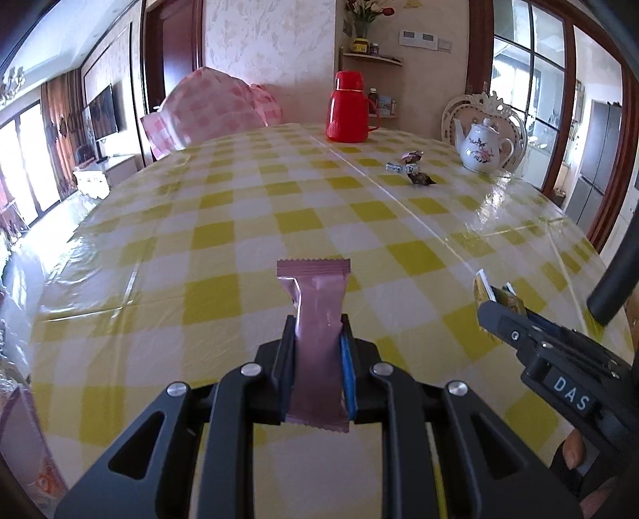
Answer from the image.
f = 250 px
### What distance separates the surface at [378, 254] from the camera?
I'd say 10.8 in.

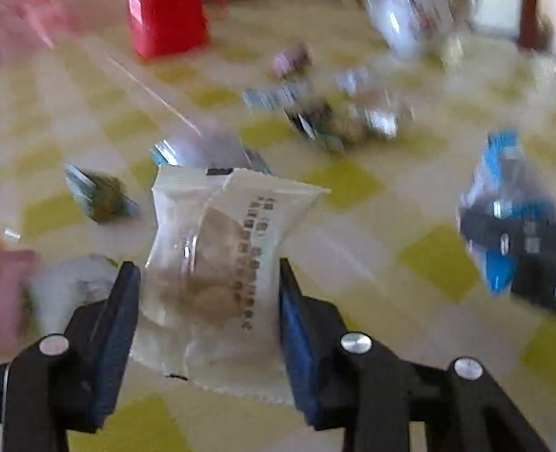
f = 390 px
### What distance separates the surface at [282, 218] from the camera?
I'd say 4.9 in.

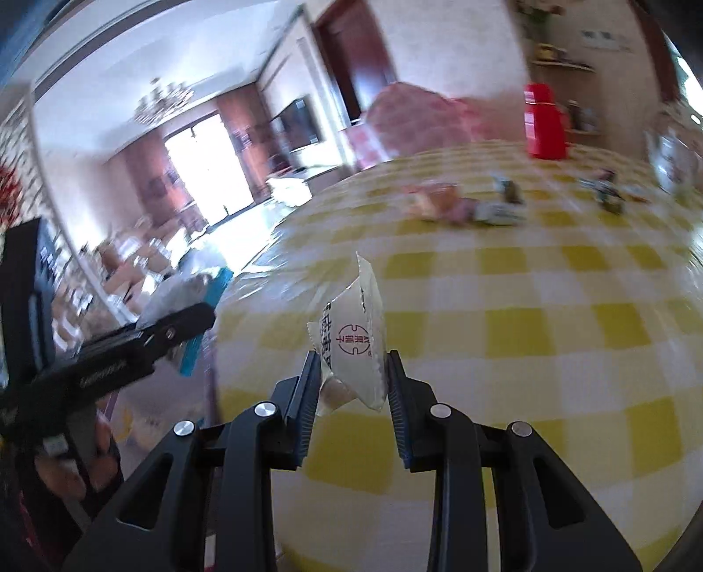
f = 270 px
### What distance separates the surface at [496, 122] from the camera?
I'd say 43.7 in.

